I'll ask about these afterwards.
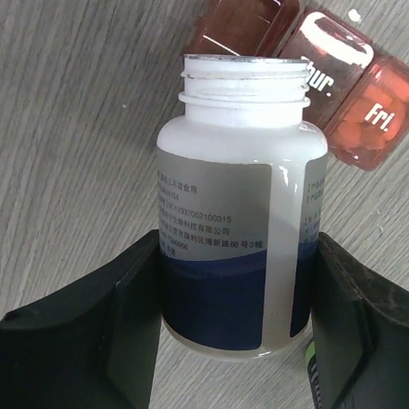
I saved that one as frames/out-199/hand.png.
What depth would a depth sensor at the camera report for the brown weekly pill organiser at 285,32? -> 133 millimetres.
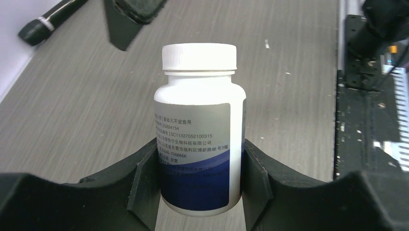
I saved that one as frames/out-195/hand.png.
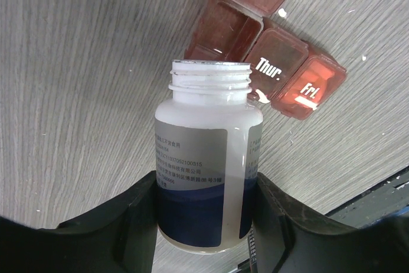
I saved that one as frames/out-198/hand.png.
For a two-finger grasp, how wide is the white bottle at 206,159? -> 45 millimetres.
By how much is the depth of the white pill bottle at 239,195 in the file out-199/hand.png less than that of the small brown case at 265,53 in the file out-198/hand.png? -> 30 millimetres.
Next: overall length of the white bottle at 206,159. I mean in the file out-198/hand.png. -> 83 millimetres.
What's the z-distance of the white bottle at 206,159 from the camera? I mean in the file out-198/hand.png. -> 101 millimetres.
